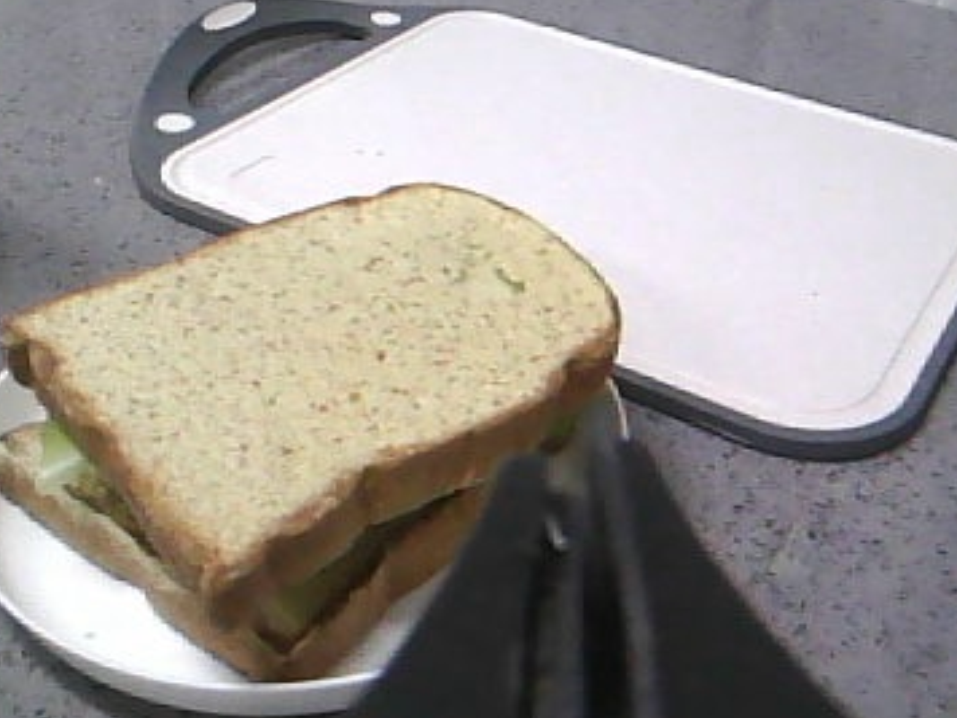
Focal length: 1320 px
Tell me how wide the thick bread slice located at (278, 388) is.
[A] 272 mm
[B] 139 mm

[B]

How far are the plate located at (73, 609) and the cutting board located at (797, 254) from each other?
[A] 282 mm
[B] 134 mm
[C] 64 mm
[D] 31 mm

[A]

